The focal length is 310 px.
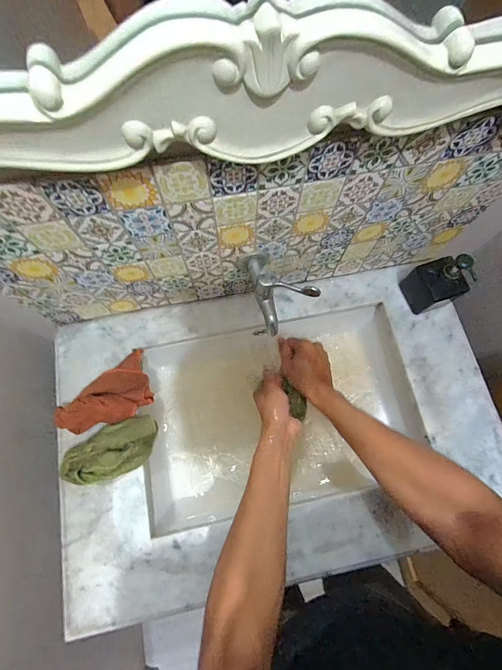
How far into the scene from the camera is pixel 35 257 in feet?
1.191

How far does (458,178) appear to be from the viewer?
37.4 centimetres

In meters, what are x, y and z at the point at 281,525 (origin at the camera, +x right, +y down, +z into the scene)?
(0.038, 0.238, 0.394)

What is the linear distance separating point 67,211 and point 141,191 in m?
0.076

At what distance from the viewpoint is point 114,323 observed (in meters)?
0.550

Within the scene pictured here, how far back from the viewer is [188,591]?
439 millimetres

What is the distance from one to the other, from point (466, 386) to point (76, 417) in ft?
2.053

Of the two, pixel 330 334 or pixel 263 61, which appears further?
pixel 330 334

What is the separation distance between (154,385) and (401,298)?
497 millimetres

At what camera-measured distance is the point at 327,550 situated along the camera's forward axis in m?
0.457

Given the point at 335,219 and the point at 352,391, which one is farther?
the point at 352,391

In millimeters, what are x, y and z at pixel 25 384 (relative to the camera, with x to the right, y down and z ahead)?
(-392, 86, 548)

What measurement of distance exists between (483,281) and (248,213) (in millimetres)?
532

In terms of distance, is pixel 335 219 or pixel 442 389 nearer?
pixel 335 219

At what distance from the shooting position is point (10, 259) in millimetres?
356

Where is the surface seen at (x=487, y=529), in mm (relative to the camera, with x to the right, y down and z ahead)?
(221, 182, 294)

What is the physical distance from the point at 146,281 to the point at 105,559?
0.406 meters

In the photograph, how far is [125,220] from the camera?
13.09 inches

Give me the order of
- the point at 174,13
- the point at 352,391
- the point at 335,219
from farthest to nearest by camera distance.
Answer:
the point at 352,391 → the point at 335,219 → the point at 174,13

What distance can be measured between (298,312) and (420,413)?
10.32 inches

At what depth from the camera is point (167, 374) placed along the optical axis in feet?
2.092

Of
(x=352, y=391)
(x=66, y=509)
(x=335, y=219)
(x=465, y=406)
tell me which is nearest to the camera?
(x=335, y=219)

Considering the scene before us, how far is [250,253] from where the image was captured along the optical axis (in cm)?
43.9
